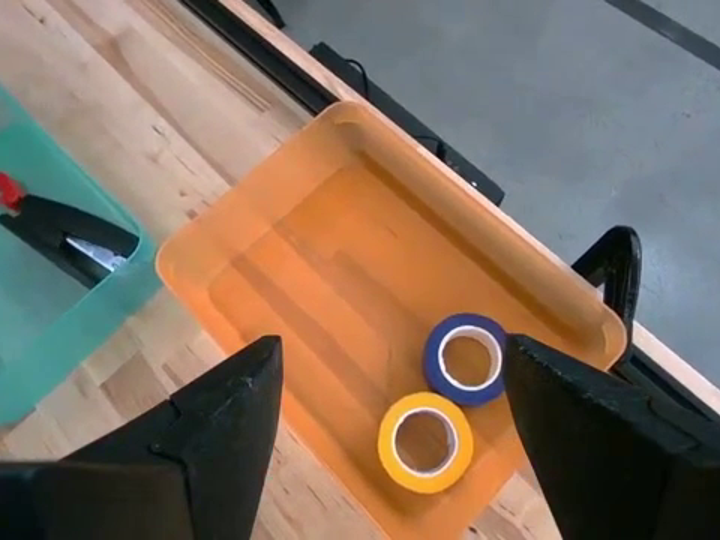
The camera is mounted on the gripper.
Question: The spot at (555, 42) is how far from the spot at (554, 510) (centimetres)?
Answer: 172.5 centimetres

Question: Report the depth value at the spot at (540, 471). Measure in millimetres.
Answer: 91 millimetres

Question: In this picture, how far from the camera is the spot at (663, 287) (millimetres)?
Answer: 1237 millimetres

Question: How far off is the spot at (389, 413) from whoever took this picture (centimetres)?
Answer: 31.8 centimetres

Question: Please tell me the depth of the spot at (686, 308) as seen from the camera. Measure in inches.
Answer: 47.9 inches

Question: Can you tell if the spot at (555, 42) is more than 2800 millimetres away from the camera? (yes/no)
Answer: no

